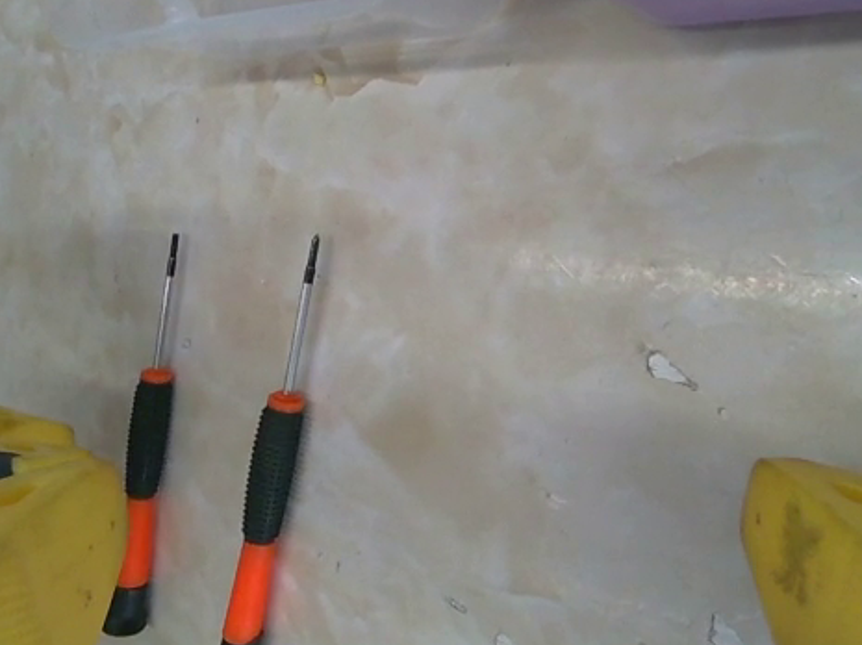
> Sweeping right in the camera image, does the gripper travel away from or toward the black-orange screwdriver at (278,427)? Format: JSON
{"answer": "away from"}
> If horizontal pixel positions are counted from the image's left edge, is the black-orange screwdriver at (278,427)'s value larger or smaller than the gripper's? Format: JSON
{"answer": "smaller"}
